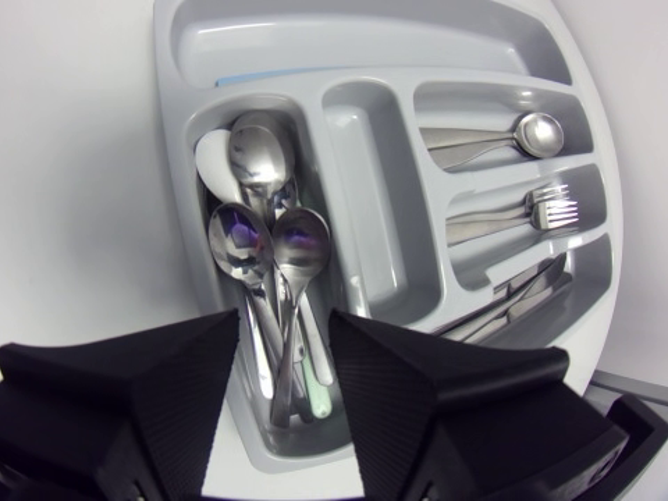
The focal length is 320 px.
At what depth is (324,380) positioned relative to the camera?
6.93 inches

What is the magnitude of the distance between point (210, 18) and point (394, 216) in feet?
0.56

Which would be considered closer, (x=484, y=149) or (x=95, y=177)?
(x=95, y=177)

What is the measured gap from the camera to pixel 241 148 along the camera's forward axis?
0.14 metres

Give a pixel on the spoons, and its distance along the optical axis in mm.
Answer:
(266, 238), 142 mm

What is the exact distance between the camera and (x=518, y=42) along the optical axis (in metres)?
0.24

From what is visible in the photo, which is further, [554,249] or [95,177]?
[554,249]

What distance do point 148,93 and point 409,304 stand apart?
7.70 inches

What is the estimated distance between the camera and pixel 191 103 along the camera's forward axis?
12.6 cm

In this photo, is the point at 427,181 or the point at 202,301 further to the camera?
the point at 427,181

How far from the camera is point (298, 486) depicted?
0.593 feet

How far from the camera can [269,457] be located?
0.465 feet

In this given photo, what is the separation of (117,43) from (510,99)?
0.29 metres

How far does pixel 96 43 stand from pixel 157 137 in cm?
9.3

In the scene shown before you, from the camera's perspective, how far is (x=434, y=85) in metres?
0.16

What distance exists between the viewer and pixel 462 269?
0.671 ft

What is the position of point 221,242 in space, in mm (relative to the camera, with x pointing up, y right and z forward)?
(3, -50, 136)

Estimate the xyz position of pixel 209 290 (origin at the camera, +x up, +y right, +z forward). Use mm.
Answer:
(-18, -55, 132)
